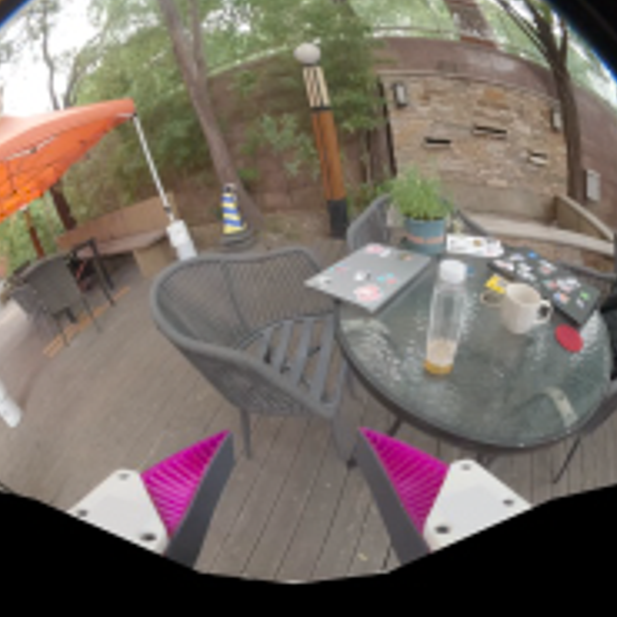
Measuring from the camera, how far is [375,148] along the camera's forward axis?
288.2 cm

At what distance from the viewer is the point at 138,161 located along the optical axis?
297.3 cm

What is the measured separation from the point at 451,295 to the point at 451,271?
0.128 ft

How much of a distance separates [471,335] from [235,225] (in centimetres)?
286.8

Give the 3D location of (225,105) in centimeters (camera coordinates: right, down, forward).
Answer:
(-89.6, -229.3, 256.4)

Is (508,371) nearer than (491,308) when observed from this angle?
Yes

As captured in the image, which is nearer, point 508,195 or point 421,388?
point 421,388

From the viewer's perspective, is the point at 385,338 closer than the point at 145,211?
Yes

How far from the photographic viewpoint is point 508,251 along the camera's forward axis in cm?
80.8

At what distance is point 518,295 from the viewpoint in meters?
0.543

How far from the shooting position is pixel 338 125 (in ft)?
8.114

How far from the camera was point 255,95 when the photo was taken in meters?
2.430

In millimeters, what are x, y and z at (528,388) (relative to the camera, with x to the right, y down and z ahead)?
(409, 142, 403)

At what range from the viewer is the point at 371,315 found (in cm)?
67.5

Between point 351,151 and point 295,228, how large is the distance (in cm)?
112.0

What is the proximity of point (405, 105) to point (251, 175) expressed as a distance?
1.961 meters

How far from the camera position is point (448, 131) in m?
2.504

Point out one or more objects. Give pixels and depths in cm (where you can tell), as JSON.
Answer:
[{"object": "laptop", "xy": [365, 275], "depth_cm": 77.2}, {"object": "grey metal patio chair", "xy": [255, 315]}, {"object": "orange umbrella", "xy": [31, 175]}, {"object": "small cup", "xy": [528, 308], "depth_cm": 47.4}, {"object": "potted plant", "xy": [425, 201], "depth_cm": 80.4}, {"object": "round glass table", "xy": [421, 375]}]
